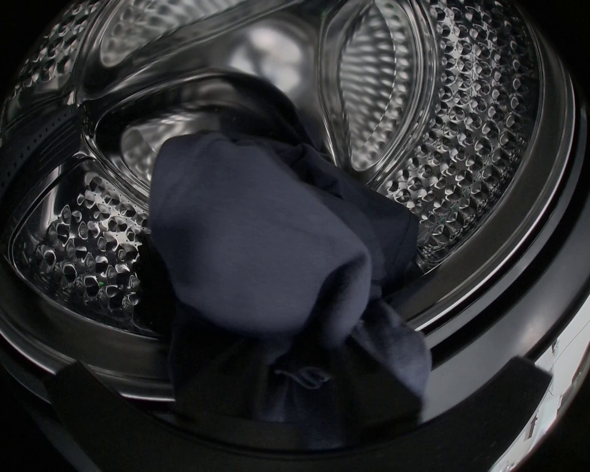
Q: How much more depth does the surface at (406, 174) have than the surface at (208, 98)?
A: 10.7 centimeters
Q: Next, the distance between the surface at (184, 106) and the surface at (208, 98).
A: 2.9 centimeters
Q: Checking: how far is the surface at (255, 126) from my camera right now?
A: 14.7 centimeters
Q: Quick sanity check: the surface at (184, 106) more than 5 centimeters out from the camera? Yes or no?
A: Yes
